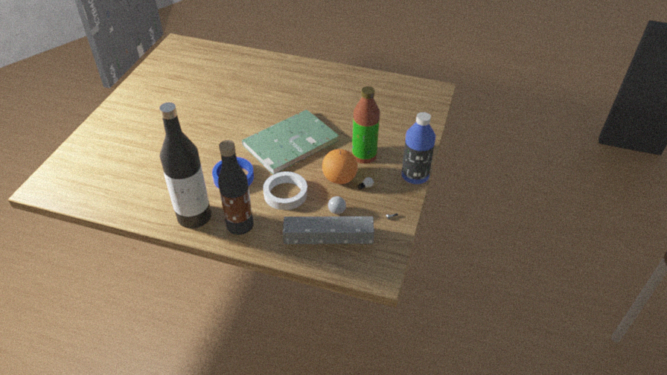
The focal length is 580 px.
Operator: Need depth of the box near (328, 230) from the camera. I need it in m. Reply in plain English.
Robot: Around 1.21 metres.
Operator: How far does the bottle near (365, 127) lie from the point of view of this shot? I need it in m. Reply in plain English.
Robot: Estimated at 1.33 metres.
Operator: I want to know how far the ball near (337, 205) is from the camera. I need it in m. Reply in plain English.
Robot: It's 1.27 metres away.
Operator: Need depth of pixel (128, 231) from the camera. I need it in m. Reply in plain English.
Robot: Roughly 1.26 metres.
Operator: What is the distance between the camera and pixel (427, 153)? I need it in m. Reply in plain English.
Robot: 1.30 metres or so.
